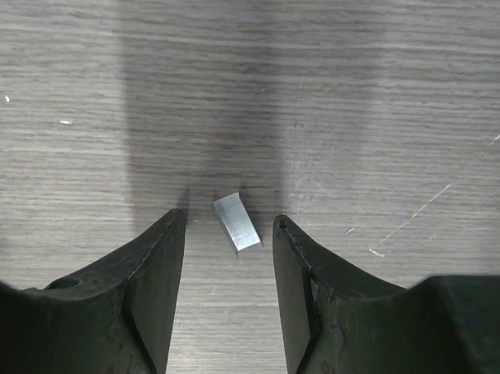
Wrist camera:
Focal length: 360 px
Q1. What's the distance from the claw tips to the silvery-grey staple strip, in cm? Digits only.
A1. 0.5

